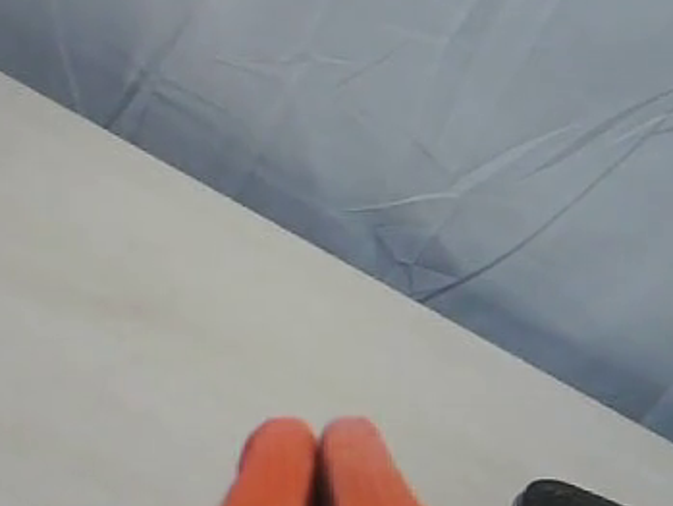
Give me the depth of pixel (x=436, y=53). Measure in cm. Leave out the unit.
69.9

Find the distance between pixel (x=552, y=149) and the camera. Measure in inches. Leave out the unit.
28.6

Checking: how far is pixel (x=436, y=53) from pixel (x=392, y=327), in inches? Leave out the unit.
8.1

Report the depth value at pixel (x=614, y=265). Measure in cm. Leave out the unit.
76.1

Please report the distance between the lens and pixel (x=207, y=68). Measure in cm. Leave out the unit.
71.2

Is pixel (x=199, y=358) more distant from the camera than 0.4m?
Yes.

